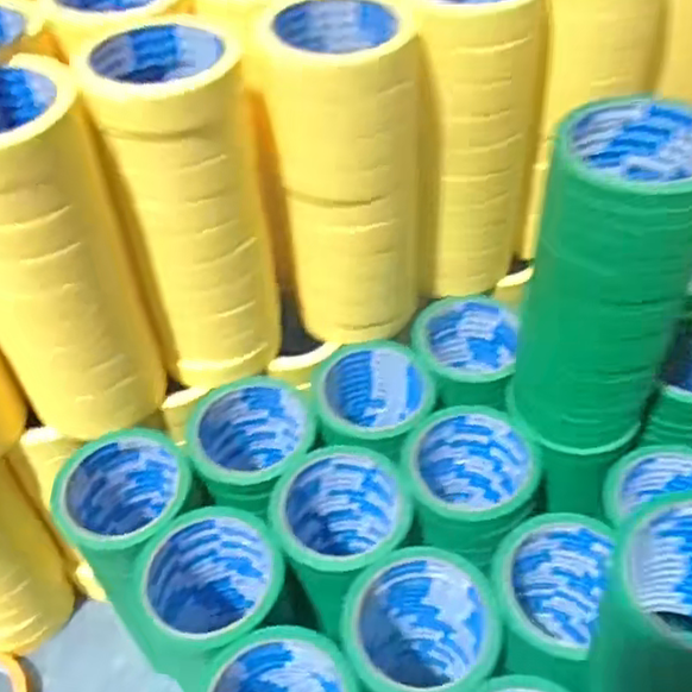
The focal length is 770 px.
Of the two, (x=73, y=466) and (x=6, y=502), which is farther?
(x=6, y=502)

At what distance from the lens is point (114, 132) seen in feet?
1.451

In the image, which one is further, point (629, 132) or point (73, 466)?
point (73, 466)

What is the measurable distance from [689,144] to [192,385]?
1.245 feet

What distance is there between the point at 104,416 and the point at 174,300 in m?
0.107

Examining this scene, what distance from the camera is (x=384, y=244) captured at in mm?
565

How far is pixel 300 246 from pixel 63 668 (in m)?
0.428

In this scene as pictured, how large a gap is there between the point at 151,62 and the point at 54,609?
1.597 ft

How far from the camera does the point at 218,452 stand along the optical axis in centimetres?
62.7

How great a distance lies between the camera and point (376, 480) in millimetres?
542

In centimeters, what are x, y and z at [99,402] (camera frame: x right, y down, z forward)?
(-17.6, 4.0, 55.5)

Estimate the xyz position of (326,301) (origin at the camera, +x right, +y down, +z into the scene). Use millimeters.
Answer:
(-15, -34, 595)

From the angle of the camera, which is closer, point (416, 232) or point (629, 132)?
point (629, 132)

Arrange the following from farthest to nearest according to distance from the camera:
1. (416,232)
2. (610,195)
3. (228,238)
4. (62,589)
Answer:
(62,589) > (416,232) > (228,238) > (610,195)

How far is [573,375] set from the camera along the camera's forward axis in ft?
1.624

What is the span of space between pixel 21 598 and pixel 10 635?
45 millimetres

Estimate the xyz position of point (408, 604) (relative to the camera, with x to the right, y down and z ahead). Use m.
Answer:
(0.043, 0.179, 0.534)

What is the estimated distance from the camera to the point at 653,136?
0.441 m

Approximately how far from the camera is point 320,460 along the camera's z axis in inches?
21.51

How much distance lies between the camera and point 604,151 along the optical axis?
1.495 ft

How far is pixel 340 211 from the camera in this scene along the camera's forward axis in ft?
1.778

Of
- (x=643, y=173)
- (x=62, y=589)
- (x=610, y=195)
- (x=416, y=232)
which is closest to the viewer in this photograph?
(x=610, y=195)

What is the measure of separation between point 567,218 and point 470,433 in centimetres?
20.5
